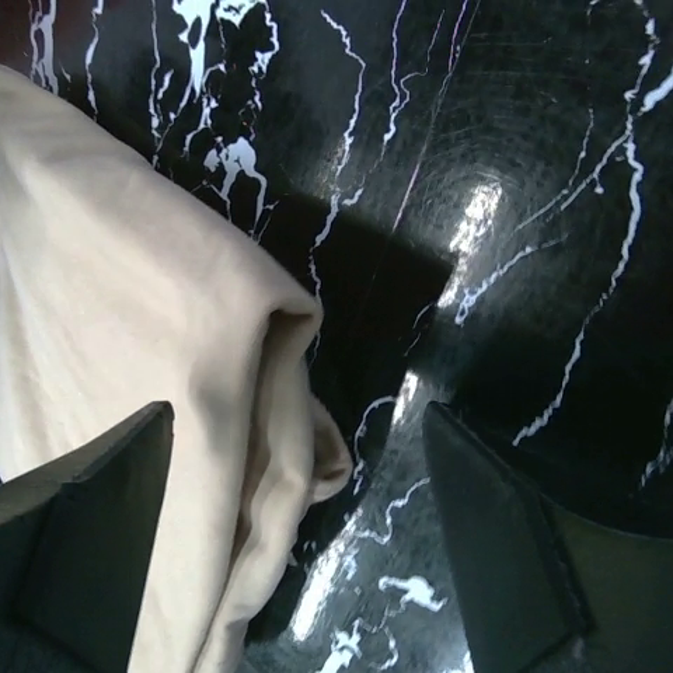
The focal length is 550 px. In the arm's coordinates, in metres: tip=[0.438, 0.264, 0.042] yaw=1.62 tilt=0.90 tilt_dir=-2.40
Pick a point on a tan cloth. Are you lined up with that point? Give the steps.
Tan cloth: at (118, 297)
Spot straight below the gripper: (313, 407)
Offset right in the picture ≈ -0.077 m
Offset up in the picture ≈ 0.026 m
Picture right, in the arm's axes = (cos(yaw), sin(yaw)) = (cos(1.62), sin(1.62)) = (-0.049, 0.999)
Picture up, in the arm's axes = (-sin(yaw), cos(yaw)) = (-0.999, -0.049)
Move = offset right × picture right + offset up × picture up = -0.077 × (-0.049, 0.999) + 0.026 × (-0.999, -0.049) = (-0.022, -0.078) m
New position = tip + move = (0.438, 0.264) + (-0.022, -0.078) = (0.416, 0.186) m
Length of the move = √((-0.022)² + (-0.078)²) = 0.081 m
Lined up (within 0.02 m)? 0.081 ≥ 0.02, so no
